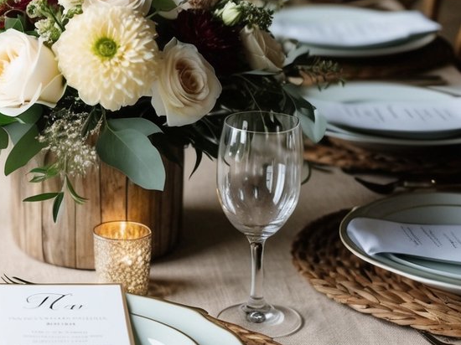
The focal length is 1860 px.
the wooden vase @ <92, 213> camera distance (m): 1.6
